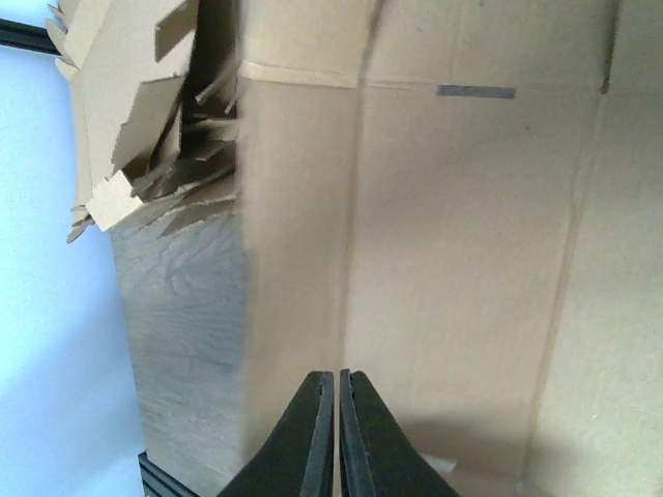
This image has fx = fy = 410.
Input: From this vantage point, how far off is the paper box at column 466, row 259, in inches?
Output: 8.1 in
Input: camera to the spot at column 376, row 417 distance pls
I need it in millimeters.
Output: 68 mm
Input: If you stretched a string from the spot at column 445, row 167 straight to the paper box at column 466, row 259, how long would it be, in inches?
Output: 1.9 in
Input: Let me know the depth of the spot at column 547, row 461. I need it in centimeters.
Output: 18.9 cm
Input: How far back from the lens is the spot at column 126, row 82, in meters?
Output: 0.384 m
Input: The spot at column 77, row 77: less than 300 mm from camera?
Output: No
